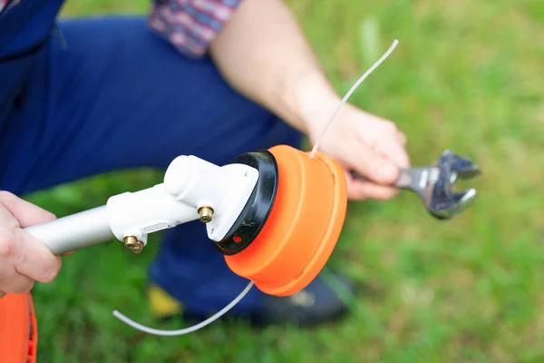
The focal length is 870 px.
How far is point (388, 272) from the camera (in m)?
1.23
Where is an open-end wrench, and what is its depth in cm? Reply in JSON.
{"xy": [440, 184], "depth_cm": 86.7}
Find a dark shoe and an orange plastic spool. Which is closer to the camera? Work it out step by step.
Dark shoe: pixel (273, 306), depth ≈ 119.5 cm
Orange plastic spool: pixel (296, 223), depth ≈ 67.8 cm
Compare the depths: 67.8 < 119.5
Closer: orange plastic spool
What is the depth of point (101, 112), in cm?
95.0
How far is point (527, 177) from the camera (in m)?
1.31
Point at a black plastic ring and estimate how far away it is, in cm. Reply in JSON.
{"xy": [253, 204], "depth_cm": 67.5}
